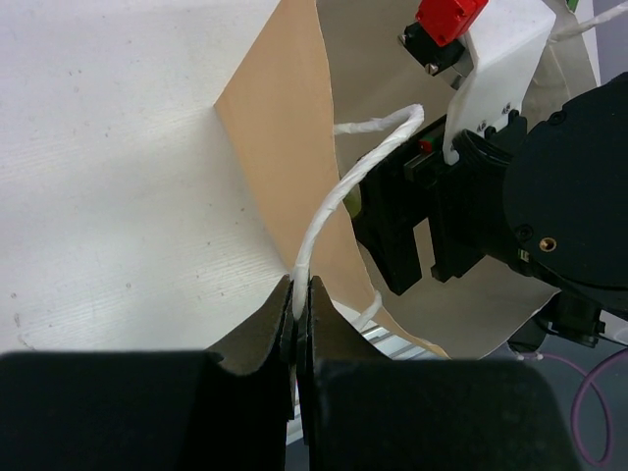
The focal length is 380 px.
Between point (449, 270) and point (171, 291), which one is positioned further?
point (171, 291)

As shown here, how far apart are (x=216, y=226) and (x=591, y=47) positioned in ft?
2.111

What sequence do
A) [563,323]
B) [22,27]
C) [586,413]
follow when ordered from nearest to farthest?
1. [22,27]
2. [563,323]
3. [586,413]

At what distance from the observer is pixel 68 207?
349 millimetres

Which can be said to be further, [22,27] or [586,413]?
[586,413]

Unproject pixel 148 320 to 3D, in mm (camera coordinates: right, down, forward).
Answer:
(-174, 83, 385)

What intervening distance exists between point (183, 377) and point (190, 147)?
38.8 cm

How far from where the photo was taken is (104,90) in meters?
0.353

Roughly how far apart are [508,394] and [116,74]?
1.374ft

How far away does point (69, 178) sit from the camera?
34.8cm

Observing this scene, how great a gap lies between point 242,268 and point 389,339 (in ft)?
0.698

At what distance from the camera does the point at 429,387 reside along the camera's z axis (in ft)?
0.104

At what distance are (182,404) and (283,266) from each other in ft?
1.330

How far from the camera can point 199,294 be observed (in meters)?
0.402

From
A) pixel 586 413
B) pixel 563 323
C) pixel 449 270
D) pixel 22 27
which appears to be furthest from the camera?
pixel 586 413

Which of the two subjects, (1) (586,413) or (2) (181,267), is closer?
(2) (181,267)

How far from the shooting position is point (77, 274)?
357 millimetres

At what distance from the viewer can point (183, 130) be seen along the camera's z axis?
381 millimetres

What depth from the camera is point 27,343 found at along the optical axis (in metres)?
0.347

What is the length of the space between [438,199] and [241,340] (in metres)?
0.142

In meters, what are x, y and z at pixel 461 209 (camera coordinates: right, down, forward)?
(0.075, -0.015, 0.202)

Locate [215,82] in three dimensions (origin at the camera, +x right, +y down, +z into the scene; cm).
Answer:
(-10.8, -15.9, 38.9)

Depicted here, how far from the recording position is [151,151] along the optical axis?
14.66 inches
